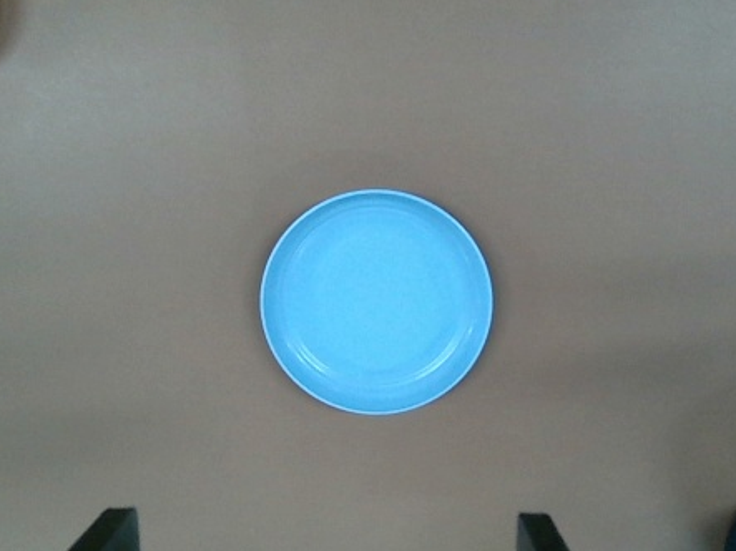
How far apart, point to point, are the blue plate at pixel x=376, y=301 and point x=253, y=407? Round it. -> About 15 cm apart.
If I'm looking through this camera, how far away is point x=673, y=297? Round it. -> 57 cm.
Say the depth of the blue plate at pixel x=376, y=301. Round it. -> 57 cm.
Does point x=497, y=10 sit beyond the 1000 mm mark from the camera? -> no
